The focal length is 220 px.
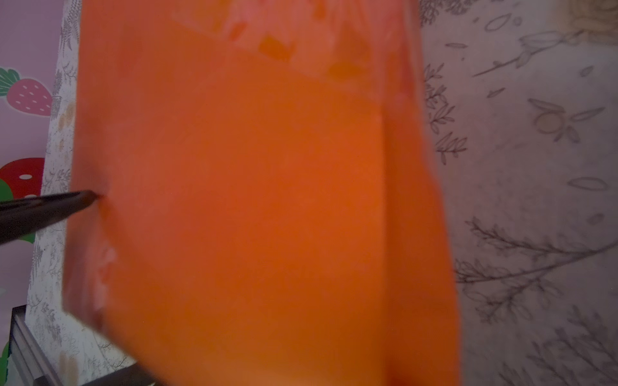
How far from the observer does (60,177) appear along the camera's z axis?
0.359m

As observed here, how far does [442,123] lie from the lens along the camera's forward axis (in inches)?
3.88

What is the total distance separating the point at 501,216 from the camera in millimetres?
87

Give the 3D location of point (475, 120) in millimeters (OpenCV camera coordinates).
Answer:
(73, -28, 93)

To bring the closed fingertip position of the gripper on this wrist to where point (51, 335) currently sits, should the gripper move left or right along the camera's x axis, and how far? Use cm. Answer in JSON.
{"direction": "left", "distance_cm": 38.5}

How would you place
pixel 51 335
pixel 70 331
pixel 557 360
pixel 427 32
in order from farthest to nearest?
pixel 51 335 → pixel 70 331 → pixel 427 32 → pixel 557 360

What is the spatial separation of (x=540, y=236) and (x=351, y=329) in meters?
0.078

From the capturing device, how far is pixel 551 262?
3.11 inches

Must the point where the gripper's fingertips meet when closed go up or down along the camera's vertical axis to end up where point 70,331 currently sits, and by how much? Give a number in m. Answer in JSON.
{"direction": "down", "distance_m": 0.130}

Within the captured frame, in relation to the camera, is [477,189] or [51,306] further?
[51,306]

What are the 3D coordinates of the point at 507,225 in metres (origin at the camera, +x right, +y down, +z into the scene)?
(0.080, 0.013, 0.085)

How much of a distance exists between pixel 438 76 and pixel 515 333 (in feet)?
0.339

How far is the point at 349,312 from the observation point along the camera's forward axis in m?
0.087

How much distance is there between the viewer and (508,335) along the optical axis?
83 millimetres

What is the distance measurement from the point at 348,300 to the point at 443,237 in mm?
48

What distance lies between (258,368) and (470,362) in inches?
3.46

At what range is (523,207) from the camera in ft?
0.274

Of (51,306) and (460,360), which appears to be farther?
(51,306)

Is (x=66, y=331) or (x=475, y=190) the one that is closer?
(x=475, y=190)

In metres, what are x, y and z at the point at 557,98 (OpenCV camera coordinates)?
(0.095, -0.032, 0.081)

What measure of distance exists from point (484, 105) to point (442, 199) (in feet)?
0.134

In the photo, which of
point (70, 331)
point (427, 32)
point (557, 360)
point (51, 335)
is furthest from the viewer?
point (51, 335)

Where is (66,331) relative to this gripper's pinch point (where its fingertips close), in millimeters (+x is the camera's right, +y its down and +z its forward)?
(-331, 133, 203)

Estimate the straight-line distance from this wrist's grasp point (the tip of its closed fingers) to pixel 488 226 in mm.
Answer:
83

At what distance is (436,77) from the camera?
0.331ft

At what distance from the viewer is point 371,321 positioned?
8.4 cm

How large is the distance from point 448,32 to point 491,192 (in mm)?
71
